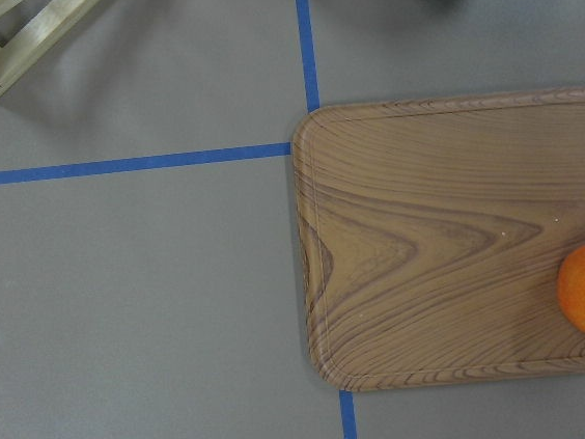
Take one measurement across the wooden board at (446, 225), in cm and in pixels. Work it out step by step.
True size: about 21.4 cm
Endpoints: (437, 100), (458, 382)
Apparent size = sqrt((458 - 437)^2 + (382 - 100)^2) = 283 px
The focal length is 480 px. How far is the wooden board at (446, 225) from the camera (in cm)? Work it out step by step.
Distance from the camera = focal length * true size / apparent size = 480 * 21.4 / 283 = 36.3 cm
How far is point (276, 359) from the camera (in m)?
0.373
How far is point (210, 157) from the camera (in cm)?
38.7
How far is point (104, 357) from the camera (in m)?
0.376
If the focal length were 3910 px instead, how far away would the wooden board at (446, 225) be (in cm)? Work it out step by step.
Distance from the camera = focal length * true size / apparent size = 3910 * 21.4 / 283 = 295.7 cm
